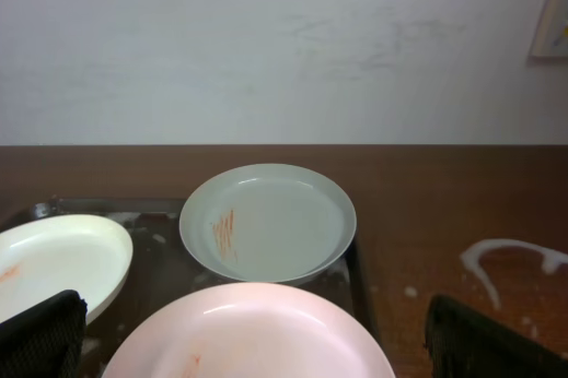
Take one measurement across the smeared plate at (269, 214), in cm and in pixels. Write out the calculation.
Physical size ≈ 18.9 cm
Edges: (180, 222), (355, 222)
Size in pixels = 355 - 180 = 175 px
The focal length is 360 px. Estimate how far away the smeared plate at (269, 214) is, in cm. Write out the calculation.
Distance = focal length · physical size / size in pixels = 360 · 18.9 / 175 = 38.9 cm
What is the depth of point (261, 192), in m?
0.444
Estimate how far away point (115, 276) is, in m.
0.350
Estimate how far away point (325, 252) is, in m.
0.364
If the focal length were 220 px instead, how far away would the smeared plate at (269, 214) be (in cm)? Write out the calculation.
Distance = focal length · physical size / size in pixels = 220 · 18.9 / 175 = 23.8 cm
